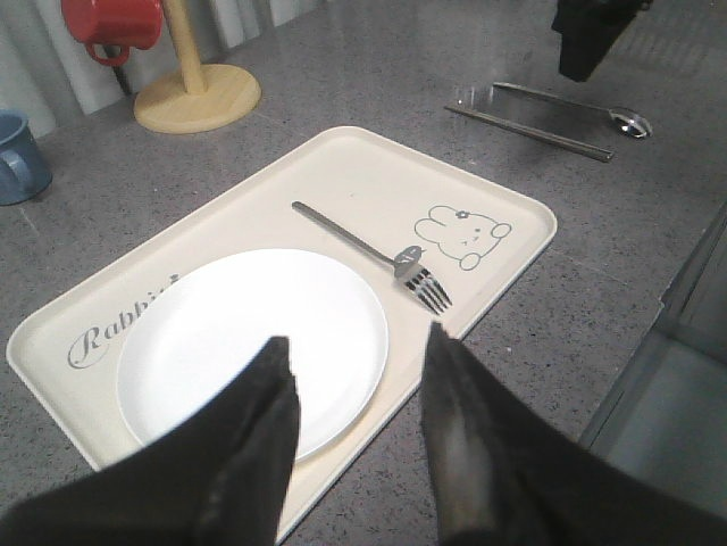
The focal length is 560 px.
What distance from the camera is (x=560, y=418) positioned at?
1.154 ft

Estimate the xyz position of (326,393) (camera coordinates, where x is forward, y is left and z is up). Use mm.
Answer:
(367, 25, -95)

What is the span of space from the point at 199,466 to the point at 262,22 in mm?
844

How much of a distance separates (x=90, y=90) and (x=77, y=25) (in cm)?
14.3

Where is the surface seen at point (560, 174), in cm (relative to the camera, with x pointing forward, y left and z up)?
(52.9, -18.5, 6.9)

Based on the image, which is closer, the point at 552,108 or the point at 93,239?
the point at 93,239

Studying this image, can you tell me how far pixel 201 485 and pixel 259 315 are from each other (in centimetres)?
35.9

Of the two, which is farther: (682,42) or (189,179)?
(682,42)

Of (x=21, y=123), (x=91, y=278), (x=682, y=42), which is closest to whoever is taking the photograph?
(x=91, y=278)

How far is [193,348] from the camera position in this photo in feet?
1.31

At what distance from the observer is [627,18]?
0.42 meters

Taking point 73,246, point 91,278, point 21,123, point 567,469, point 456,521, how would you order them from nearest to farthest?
point 567,469, point 456,521, point 91,278, point 73,246, point 21,123

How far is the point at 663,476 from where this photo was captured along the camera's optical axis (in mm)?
1003

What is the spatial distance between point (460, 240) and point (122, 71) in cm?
48.8

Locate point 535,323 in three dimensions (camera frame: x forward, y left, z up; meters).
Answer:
(0.405, -0.124, -0.055)

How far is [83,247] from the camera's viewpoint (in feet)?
1.64

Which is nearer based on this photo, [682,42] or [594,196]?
[594,196]

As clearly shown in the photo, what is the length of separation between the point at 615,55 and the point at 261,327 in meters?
0.56

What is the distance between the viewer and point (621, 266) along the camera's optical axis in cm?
43.9

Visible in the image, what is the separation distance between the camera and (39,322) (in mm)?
427

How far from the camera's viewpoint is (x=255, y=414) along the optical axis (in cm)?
8.6

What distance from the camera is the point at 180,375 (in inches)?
15.13

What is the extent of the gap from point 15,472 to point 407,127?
1.500 feet
